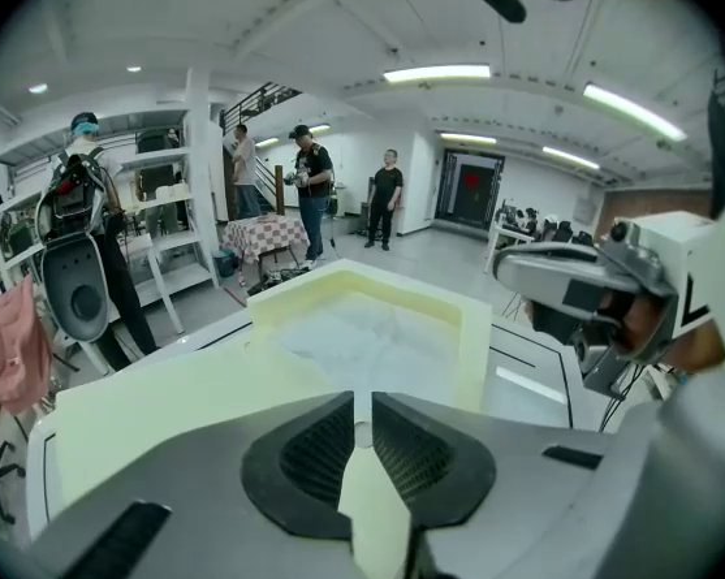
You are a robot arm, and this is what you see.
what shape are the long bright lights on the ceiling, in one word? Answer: rectangular
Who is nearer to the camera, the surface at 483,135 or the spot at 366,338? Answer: the spot at 366,338
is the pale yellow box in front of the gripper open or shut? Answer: it's open
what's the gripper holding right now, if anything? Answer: it doesn't look like it's holding anything.
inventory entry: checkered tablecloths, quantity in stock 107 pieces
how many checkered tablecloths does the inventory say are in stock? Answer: the inventory lists 107 pieces in stock.
